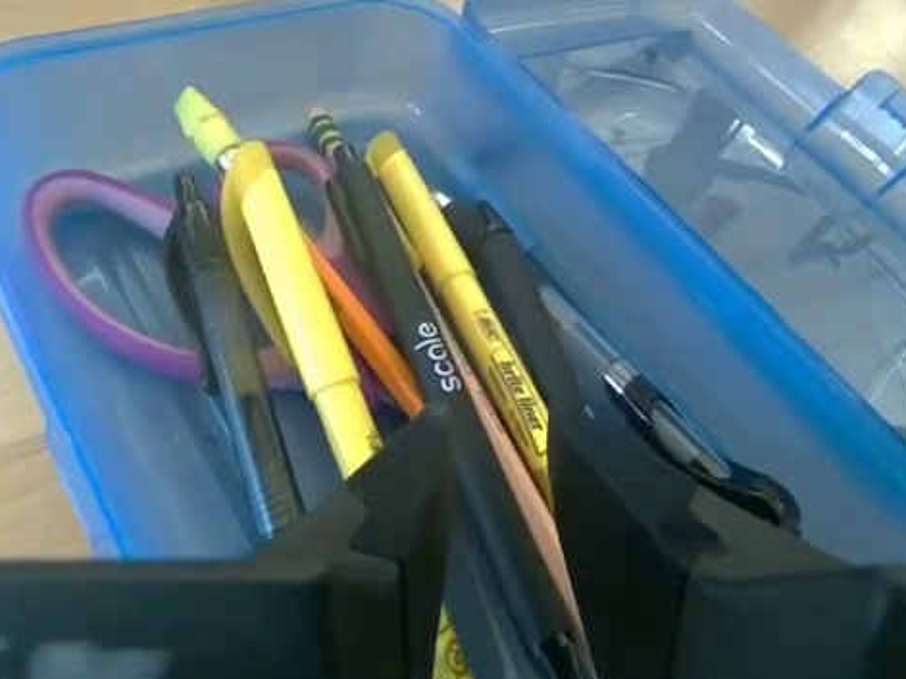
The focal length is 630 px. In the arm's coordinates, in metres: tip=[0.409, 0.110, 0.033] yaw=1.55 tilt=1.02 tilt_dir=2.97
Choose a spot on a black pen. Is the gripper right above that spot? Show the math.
Black pen: pixel (545, 628)
Where the gripper would land: (475, 486)
Gap right in the picture ≈ 0.012 m
Gap up in the picture ≈ -0.025 m
Picture right, in the arm's axes = (cos(yaw), sin(yaw)) = (cos(1.55), sin(1.55)) = (0.021, 1.000)
Picture up, in the arm's axes = (-sin(yaw), cos(yaw)) = (-1.000, 0.021)
Move = gap right * picture right + gap up * picture up = 0.012 * (0.021, 1.000) + (-0.025) * (-1.000, 0.021) = (0.025, 0.011) m
Target = tip + move = (0.409, 0.110) + (0.025, 0.011) = (0.434, 0.121) m
Length of the move = sqrt(0.025^2 + 0.011^2) = 0.027 m
Lined up (within 0.02 m)? 0.027 >= 0.02, so no
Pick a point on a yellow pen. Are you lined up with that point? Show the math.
Yellow pen: pixel (447, 266)
Where the gripper would land: (475, 486)
Gap right in the picture ≈ -0.005 m
Gap up in the picture ≈ 0.059 m
Picture right, in the arm's axes = (cos(yaw), sin(yaw)) = (cos(1.55), sin(1.55)) = (0.021, 1.000)
Picture up, in the arm's axes = (-sin(yaw), cos(yaw)) = (-1.000, 0.021)
Move = gap right * picture right + gap up * picture up = -0.005 * (0.021, 1.000) + 0.059 * (-1.000, 0.021) = (-0.059, -0.004) m
Target = tip + move = (0.409, 0.110) + (-0.059, -0.004) = (0.350, 0.106) m
Length of the move = sqrt((-0.059)^2 + (-0.004)^2) = 0.059 m
Lined up (within 0.02 m)? 0.059 >= 0.02, so no
